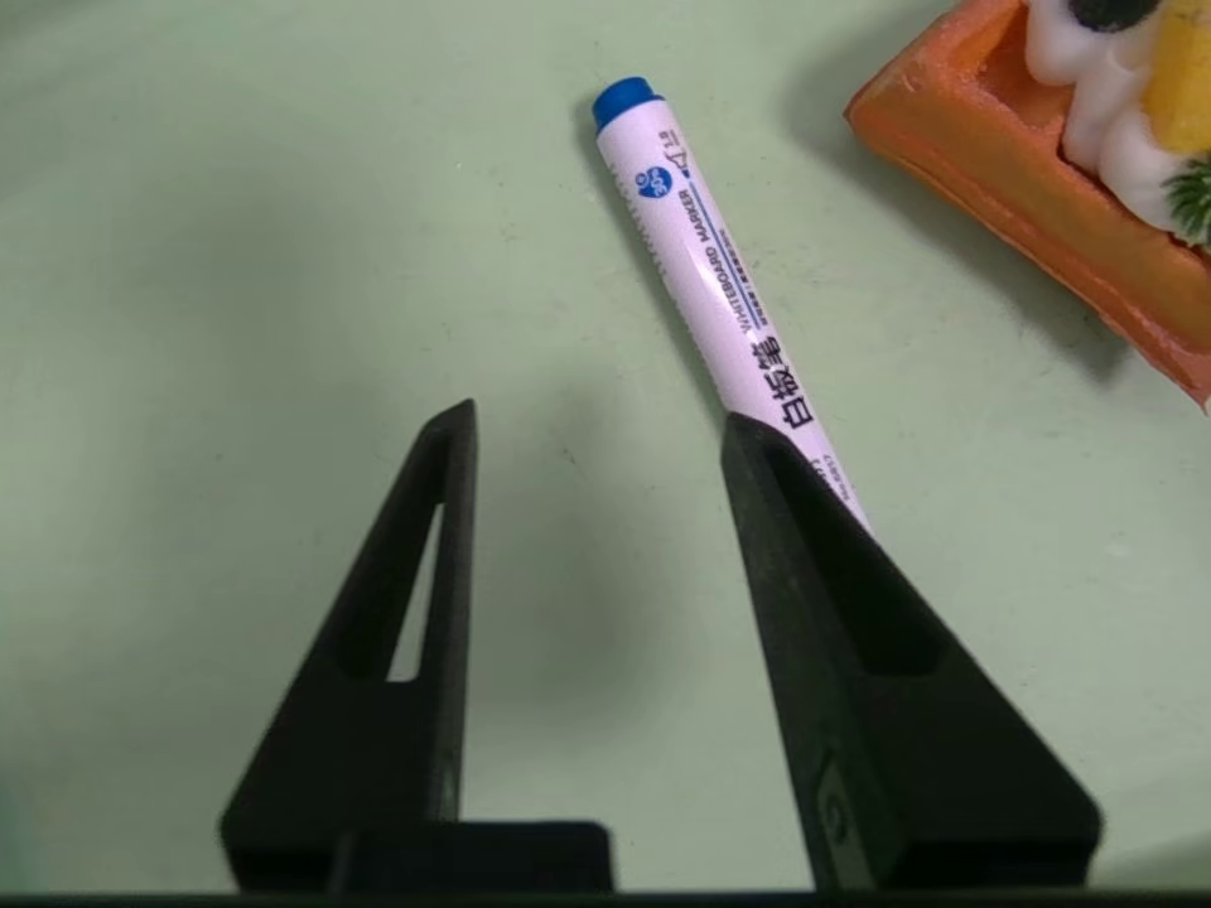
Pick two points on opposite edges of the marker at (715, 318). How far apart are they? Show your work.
Real size ≈ 1.4 cm
Edges: (690, 330), (757, 298)
Size in the image = √((757 - 690)² + (330 - 298)²) = 74 px
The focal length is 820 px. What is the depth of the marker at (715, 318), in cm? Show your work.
Distance = focal length × real size / size in the image = 820 × 1.4 / 74 = 15.5 cm
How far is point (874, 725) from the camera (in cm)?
8.0
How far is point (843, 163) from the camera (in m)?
0.17
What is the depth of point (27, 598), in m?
0.19
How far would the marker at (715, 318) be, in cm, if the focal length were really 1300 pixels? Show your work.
Distance = focal length × real size / size in the image = 1300 × 1.4 / 74 = 24.6 cm
